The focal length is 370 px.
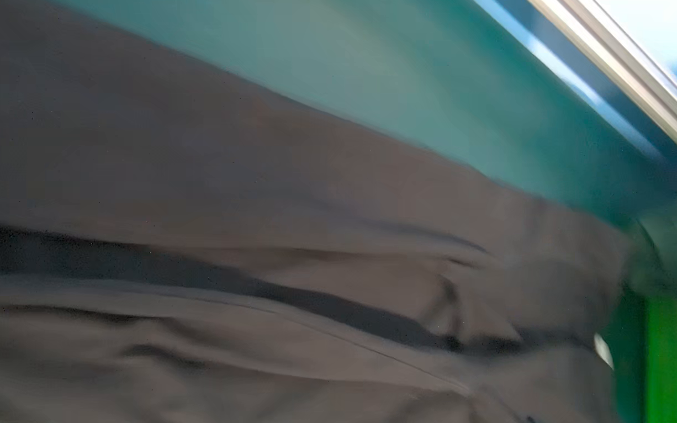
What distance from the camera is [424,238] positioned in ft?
1.00

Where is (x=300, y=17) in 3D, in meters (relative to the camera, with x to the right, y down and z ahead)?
(-0.032, -0.148, 0.300)

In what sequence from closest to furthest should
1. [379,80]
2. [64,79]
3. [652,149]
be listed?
[64,79] → [379,80] → [652,149]

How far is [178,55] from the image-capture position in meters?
0.24

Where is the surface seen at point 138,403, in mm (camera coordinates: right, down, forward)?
(-113, 101, 204)

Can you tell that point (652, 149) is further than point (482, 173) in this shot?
Yes

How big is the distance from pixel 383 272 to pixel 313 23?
7.82 inches

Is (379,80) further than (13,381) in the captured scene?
Yes

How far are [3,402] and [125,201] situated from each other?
0.11m

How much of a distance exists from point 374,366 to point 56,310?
0.640ft

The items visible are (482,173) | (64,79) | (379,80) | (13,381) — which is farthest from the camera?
(482,173)

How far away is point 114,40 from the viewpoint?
22.5 cm

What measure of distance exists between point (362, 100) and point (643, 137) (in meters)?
0.43

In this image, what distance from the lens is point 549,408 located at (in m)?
0.33

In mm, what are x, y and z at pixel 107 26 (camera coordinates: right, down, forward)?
(-144, -108, 223)

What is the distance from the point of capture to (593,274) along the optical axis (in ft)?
1.32

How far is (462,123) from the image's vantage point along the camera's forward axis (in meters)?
0.37

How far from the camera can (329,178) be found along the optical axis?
285 millimetres

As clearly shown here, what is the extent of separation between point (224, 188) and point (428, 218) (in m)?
0.17

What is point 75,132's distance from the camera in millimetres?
207

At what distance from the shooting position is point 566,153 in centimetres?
44.8

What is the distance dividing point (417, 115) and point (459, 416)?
241 mm
